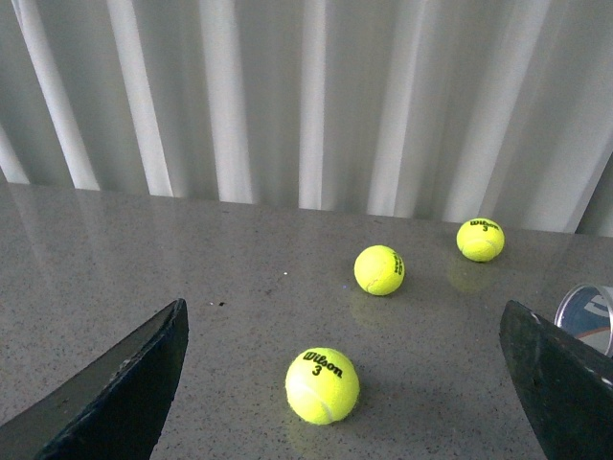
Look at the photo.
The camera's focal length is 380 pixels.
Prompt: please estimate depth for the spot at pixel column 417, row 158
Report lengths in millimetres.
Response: Somewhere near 652mm.

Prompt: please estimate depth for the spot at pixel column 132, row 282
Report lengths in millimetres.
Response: Somewhere near 516mm.

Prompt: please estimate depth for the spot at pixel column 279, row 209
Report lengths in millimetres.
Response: Somewhere near 724mm.

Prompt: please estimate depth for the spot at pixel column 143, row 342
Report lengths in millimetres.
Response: Somewhere near 80mm.

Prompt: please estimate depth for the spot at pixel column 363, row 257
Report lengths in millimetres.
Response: Somewhere near 509mm.

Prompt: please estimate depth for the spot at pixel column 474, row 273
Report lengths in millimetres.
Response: Somewhere near 575mm.

